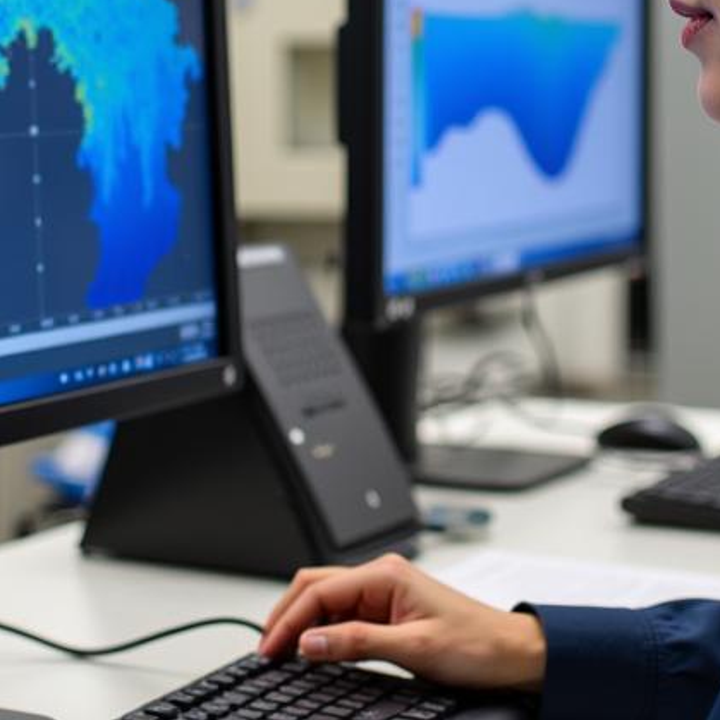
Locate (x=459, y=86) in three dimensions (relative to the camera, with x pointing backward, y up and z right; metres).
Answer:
(-1.47, 0.22, 0.08)

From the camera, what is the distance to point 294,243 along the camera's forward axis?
3.32 meters

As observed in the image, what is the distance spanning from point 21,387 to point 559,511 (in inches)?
23.8

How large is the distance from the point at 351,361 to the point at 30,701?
1.52 feet

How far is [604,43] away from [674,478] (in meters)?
0.49

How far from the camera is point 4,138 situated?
955 millimetres

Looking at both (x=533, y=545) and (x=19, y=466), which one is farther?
(x=19, y=466)

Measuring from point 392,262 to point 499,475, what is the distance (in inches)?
9.6

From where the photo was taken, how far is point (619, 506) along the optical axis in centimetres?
144

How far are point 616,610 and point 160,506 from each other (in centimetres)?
41

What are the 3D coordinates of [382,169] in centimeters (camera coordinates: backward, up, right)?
(-137, 15, 2)

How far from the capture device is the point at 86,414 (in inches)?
40.1

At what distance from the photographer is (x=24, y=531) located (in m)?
1.47

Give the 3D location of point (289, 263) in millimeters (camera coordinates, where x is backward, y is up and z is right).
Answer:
(-1359, 73, -53)

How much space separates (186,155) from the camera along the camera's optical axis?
3.68ft

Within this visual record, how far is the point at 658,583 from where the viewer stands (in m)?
1.19

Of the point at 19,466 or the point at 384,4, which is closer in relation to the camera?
the point at 384,4

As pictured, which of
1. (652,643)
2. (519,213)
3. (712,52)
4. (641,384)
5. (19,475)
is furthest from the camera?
(641,384)

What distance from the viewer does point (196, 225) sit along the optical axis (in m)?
1.13

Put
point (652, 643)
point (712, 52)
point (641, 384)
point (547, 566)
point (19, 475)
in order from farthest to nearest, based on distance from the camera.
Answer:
point (641, 384)
point (19, 475)
point (547, 566)
point (652, 643)
point (712, 52)

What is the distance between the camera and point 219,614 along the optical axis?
1.15m

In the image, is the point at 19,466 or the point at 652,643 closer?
the point at 652,643

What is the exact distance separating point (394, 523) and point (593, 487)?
0.31 m
